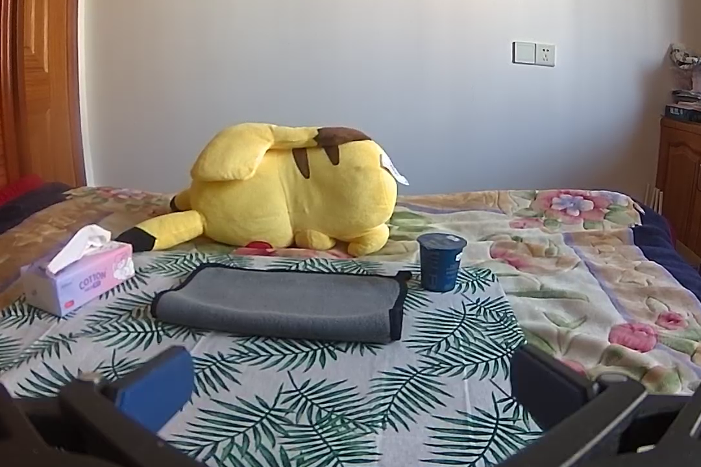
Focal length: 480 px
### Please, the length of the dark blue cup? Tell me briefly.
My estimate is 8.0 cm.

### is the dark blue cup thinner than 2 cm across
no

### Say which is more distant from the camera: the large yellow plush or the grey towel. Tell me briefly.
The large yellow plush, I'd say.

